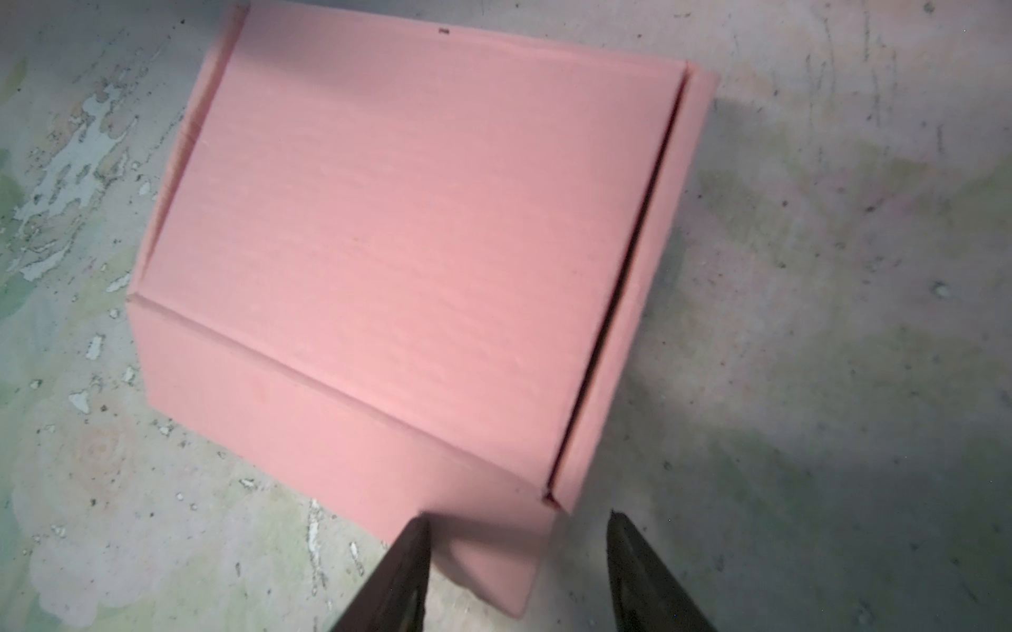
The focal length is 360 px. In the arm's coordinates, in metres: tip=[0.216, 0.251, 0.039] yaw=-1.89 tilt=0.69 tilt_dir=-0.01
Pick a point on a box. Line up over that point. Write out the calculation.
Box: pixel (410, 246)
Where the gripper would land: (510, 535)
Error right in the image ~ -0.022 m
Error up in the image ~ 0.071 m
Image right, in the arm's axes = (cos(yaw), sin(yaw)) = (cos(-1.89), sin(-1.89)) = (-0.314, -0.949)
Image up, in the arm's axes = (-sin(yaw), cos(yaw)) = (0.949, -0.314)
Move = error right * image right + error up * image up = -0.022 * (-0.314, -0.949) + 0.071 * (0.949, -0.314) = (0.074, -0.001) m
New position = tip + move = (0.216, 0.251) + (0.074, -0.001) = (0.290, 0.250) m
Distance to move = sqrt(0.074**2 + (-0.001)**2) = 0.074 m
Lined up before moving (within 0.02 m)? 0.074 >= 0.02, so no
